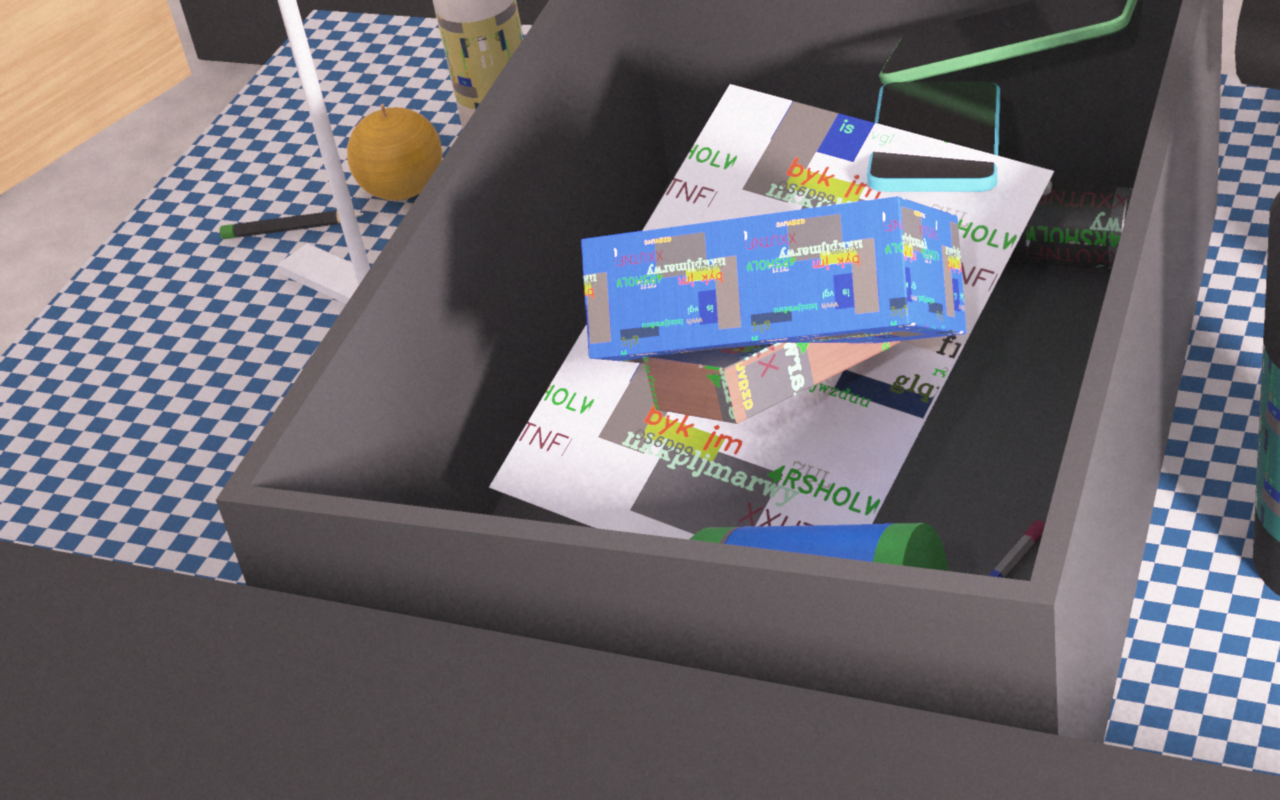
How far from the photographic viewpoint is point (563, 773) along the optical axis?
2.959 ft

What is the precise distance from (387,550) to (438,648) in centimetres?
13.9

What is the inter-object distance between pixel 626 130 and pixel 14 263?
1762 mm

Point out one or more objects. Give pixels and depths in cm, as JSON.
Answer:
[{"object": "phone", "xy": [940, 121], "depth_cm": 128.8}, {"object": "pencil", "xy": [280, 224], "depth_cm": 159.9}]

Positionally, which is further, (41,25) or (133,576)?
(41,25)

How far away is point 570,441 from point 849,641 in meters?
0.292

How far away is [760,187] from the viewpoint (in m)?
1.263

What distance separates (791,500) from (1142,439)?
193 millimetres

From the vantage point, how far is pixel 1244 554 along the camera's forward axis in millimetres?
1212

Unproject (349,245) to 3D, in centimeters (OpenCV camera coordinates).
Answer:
(-20.0, -10.6, 148.8)

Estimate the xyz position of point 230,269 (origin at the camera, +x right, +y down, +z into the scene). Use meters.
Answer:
(-0.299, -0.095, 1.578)

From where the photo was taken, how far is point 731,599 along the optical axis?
0.963 m

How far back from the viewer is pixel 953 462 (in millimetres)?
1301

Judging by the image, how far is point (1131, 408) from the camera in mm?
1100

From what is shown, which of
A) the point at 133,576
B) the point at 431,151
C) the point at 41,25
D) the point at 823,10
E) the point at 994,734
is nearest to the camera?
the point at 994,734

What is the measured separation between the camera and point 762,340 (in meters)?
1.059

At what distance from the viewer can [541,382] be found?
1380 mm

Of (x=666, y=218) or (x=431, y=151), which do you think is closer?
(x=666, y=218)
